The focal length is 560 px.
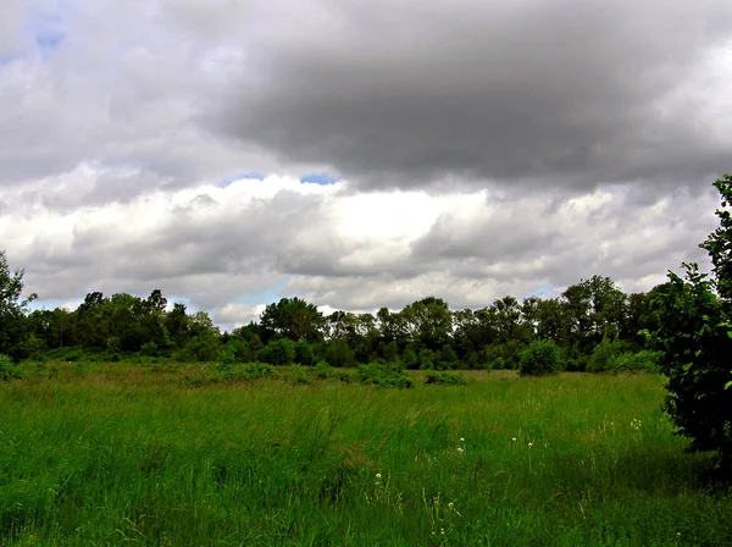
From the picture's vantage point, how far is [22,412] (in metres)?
8.31

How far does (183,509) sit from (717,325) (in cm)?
539

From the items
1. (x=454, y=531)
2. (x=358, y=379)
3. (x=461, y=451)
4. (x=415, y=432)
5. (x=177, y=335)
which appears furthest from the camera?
(x=177, y=335)

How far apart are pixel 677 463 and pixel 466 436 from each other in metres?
3.14

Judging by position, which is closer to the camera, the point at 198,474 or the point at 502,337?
the point at 198,474

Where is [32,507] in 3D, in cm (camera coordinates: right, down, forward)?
(-301, 211, 508)

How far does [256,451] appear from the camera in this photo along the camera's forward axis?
6648 mm

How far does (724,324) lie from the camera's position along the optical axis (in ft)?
18.0

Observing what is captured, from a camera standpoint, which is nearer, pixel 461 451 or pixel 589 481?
pixel 589 481

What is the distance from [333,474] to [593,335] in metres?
71.7

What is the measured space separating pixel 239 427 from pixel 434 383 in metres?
15.7

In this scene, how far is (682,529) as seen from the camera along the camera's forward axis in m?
4.72

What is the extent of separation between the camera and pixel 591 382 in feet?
58.7

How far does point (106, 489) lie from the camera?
564 cm

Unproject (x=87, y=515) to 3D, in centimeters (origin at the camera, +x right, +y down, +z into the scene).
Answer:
(-246, 213, 495)

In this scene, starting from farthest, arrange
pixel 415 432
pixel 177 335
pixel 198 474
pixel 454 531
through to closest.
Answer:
pixel 177 335 > pixel 415 432 > pixel 198 474 > pixel 454 531

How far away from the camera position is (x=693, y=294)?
6.08 metres

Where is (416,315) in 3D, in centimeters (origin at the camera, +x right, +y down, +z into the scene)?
(704, 585, 7819)

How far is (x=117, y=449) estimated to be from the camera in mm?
6449

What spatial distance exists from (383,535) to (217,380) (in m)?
16.9

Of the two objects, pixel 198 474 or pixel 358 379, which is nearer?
pixel 198 474

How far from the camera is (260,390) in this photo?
47.0 ft

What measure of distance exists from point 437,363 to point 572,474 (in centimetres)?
5440
